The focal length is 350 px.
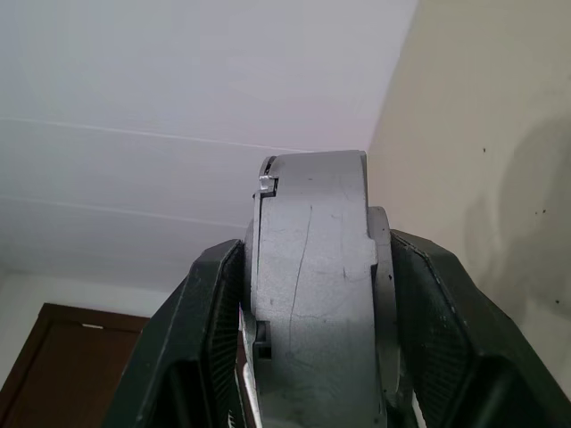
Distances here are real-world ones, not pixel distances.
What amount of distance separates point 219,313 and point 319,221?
3.3cm

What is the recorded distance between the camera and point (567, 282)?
14.2 centimetres

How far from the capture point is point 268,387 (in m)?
0.077

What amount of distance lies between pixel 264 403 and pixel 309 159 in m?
0.061

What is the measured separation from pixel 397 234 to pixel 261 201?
36 mm

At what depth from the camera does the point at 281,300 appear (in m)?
0.080

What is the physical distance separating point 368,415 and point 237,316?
3.5 centimetres

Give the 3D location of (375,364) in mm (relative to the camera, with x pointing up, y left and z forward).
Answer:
(-31, -20, 73)

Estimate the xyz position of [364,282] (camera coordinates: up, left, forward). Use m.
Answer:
(-0.015, -0.018, 0.078)

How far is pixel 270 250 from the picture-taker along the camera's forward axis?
8.4 centimetres

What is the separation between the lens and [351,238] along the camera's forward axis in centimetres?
8.2

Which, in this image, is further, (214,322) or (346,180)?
(346,180)

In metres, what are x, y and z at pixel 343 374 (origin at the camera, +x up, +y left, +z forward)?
(-0.034, -0.013, 0.074)

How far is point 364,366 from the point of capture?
7.4 cm

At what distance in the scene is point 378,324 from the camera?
0.081 m

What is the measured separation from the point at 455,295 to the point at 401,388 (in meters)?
0.027

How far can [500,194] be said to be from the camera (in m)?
0.207

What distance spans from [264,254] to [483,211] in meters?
0.195

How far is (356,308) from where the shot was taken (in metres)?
0.076
